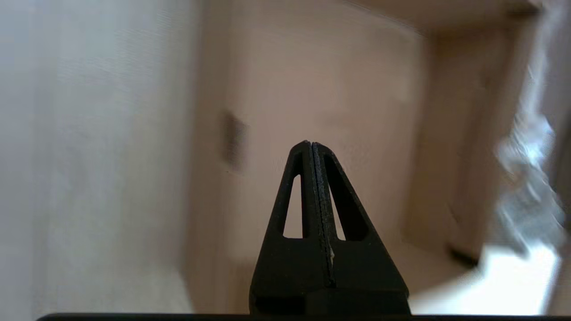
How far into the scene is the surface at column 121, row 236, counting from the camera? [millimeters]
That's 257 mm.
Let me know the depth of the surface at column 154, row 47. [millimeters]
242 mm, roughly.
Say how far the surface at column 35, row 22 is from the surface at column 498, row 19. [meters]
Around 0.412 m, point to point.
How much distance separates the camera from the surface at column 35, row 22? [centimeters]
About 20.4 cm.
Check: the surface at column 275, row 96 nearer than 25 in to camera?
yes
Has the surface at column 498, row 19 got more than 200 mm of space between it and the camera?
yes
